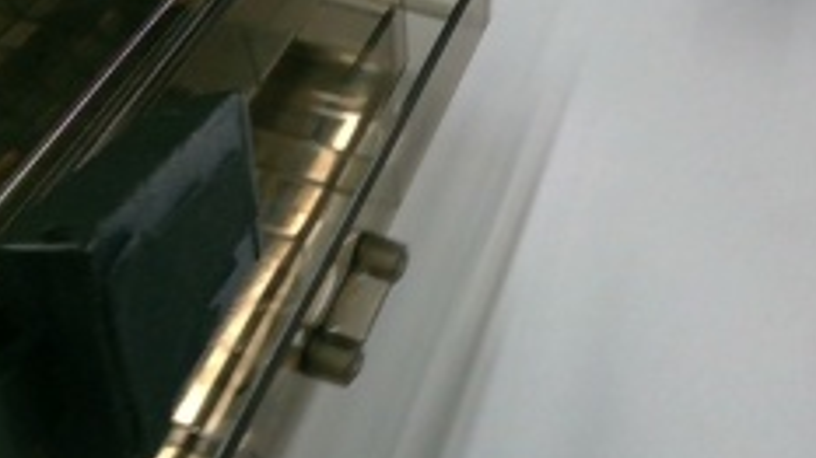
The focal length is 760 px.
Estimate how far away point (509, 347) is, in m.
0.22
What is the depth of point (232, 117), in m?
0.09
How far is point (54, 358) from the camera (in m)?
0.07
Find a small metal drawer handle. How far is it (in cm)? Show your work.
Pixel: (330, 361)
Endpoints: (322, 377), (384, 240)
Apparent span = sqrt((384 - 322)**2 + (377 - 240)**2) = 150 px
Real span ~ 3.2 cm
Distance from the camera = focal length * real span / apparent span = 760 * 3.2 / 150 = 16.2 cm
